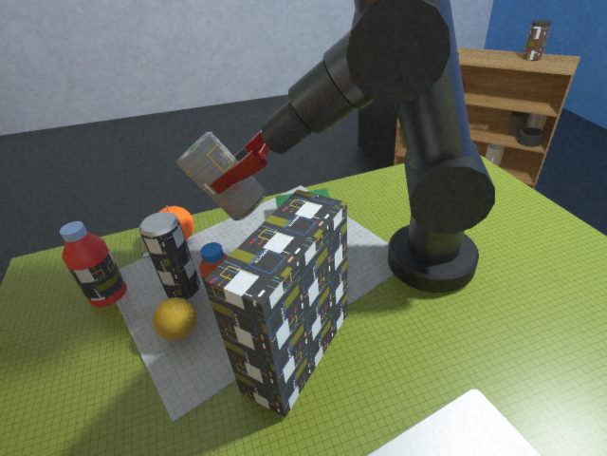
### Under 93 cm from the camera, the point at [321, 218]?
1. Yes
2. No
1

### Is the box at [283, 297] in excess of 20 cm from the lens?
1. No
2. Yes
2

### Tell me the distance from the viewpoint to the can at [214, 164].
1. 52.9 cm
2. 80.5 cm
1

### Give me the direct distance from the bottle at [92, 265] to the can at [214, 164].
1. 48.2 cm
2. 22.6 cm
3. 103.1 cm
2

### Please report the distance between the lens and the point at [285, 347].
1. 38.5 cm
2. 13.8 cm
3. 23.0 cm
1

### How far back from the lens is the point at [271, 419]?
1. 181.6 cm
2. 21.8 cm
3. 44.2 cm
4. 89.6 cm
3

### Please tell me the depth of the bottle at [92, 265] as seen from the camera.
1. 31.6 cm
2. 54.8 cm
3. 18.3 cm
2

